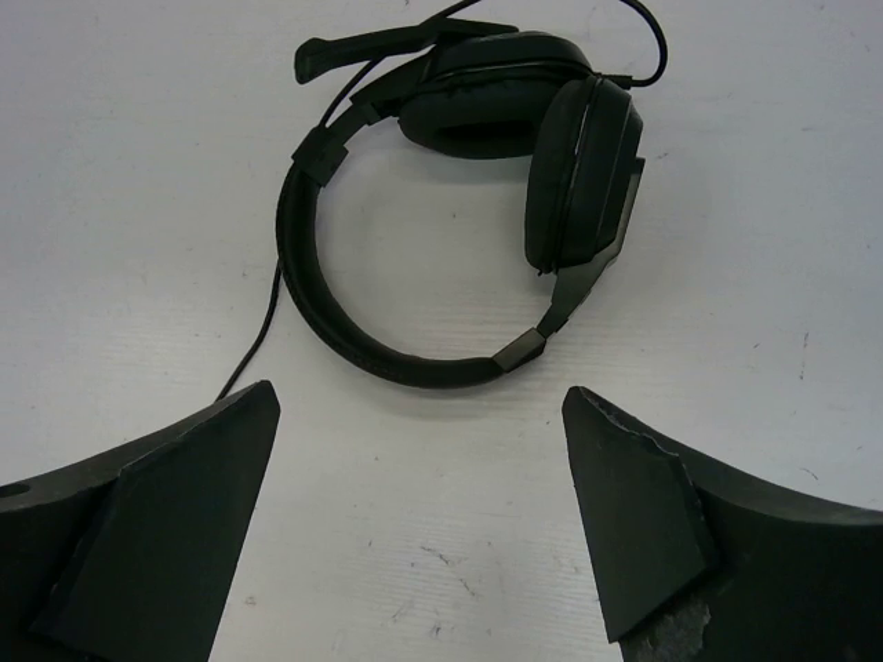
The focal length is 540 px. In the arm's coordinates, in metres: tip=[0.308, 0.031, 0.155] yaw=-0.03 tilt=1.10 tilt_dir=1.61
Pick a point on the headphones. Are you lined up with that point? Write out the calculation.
Headphones: pixel (498, 90)
Spot straight below the gripper: (467, 425)
Error right in the picture ≈ 0.022 m
Error up in the picture ≈ 0.144 m
Picture right, in the arm's axes = (cos(yaw), sin(yaw)) = (cos(-0.03), sin(-0.03)) = (1.000, -0.030)
Picture up, in the arm's axes = (-sin(yaw), cos(yaw)) = (0.030, 1.000)
Move = error right × picture right + error up × picture up = 0.022 × (1.000, -0.030) + 0.144 × (0.030, 1.000) = (0.026, 0.143) m
New position = tip + move = (0.308, 0.031) + (0.026, 0.143) = (0.334, 0.174) m
Length of the move = √(0.026² + 0.143²) = 0.145 m
Lined up (within 0.02 m)? 0.145 ≥ 0.02, so no
